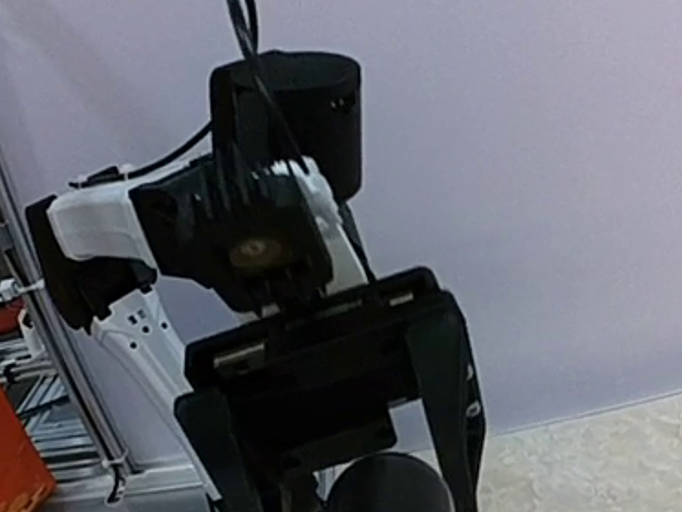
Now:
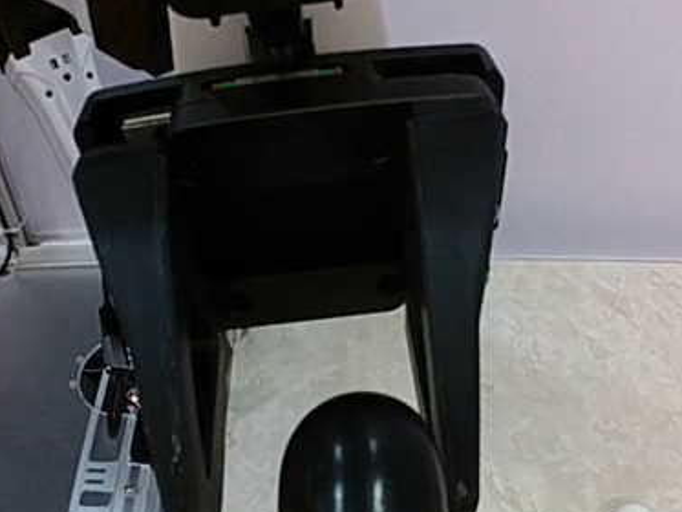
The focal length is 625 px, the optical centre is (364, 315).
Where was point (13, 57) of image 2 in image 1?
[97, 319]
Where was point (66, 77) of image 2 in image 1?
[145, 330]
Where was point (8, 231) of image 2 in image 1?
[113, 462]
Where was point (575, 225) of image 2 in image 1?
[630, 371]
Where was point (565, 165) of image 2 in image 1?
[607, 319]
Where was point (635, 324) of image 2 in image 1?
out of view
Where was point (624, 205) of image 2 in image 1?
[670, 340]
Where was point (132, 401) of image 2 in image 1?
out of view
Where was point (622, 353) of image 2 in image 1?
out of view
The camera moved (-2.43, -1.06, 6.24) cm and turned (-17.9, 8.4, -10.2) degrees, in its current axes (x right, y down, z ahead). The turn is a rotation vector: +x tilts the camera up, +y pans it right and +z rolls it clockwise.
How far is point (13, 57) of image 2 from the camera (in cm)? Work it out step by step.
In image 1: (97, 319)
Lens distortion: too large to triangulate
Estimated depth ≈ 37.2 cm
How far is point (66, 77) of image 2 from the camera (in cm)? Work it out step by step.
In image 1: (145, 330)
Lens distortion: too large to triangulate
Estimated depth ≈ 39.5 cm
